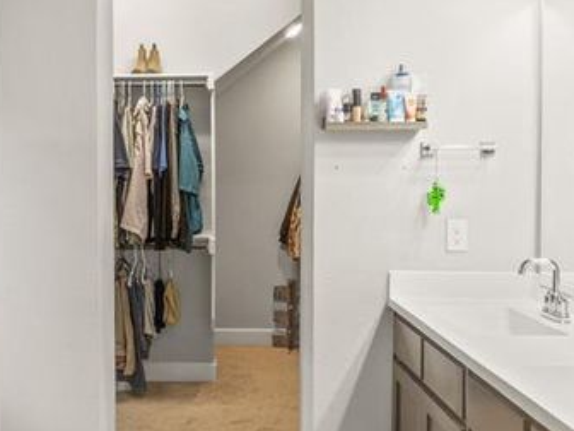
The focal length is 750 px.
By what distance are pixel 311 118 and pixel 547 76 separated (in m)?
0.89

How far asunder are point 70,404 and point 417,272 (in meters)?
1.44

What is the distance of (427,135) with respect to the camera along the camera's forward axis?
3.03 metres

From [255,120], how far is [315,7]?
2.85 m

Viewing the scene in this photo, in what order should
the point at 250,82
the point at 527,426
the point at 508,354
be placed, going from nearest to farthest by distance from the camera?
the point at 527,426
the point at 508,354
the point at 250,82

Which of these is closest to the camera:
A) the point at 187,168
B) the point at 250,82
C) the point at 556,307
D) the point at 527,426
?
the point at 527,426

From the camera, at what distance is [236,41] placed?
5253 millimetres

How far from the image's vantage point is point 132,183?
446 cm

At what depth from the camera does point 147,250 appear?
470 cm

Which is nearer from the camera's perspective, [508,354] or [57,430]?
[508,354]

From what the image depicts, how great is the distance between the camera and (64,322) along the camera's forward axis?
2.89 meters

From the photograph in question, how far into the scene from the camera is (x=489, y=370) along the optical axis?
6.32 ft

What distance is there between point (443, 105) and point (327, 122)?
47 centimetres

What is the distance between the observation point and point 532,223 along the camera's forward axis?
3.10 metres

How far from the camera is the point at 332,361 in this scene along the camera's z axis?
300 centimetres

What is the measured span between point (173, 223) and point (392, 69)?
205 centimetres

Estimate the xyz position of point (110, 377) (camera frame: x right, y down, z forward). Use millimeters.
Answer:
(-768, 693, 3191)

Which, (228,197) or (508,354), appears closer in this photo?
(508,354)

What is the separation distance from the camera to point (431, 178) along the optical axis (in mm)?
3038

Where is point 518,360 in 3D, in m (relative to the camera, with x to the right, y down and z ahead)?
(0.61, 0.39, 2.18)

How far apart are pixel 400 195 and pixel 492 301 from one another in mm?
528

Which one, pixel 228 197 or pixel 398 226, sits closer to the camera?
pixel 398 226

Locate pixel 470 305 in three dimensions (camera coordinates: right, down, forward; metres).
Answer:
(0.67, 0.33, 3.00)
